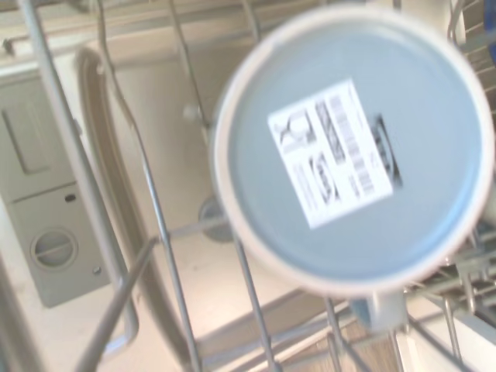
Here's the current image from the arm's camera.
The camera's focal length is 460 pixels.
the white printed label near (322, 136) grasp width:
25 millimeters
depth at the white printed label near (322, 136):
127 millimeters
